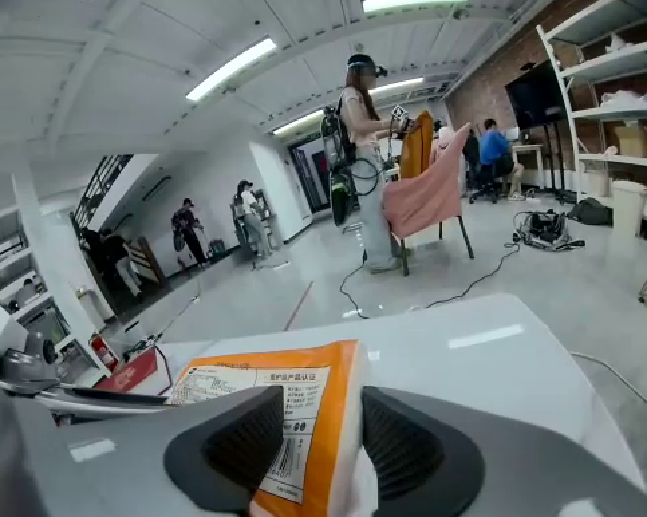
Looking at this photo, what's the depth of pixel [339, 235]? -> 10.7 feet
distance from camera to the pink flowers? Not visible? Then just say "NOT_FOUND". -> NOT_FOUND
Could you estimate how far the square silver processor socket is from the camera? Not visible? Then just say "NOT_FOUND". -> NOT_FOUND
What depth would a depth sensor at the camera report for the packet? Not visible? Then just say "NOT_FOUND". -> 0.2 feet
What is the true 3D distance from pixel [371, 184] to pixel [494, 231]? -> 4.0 feet
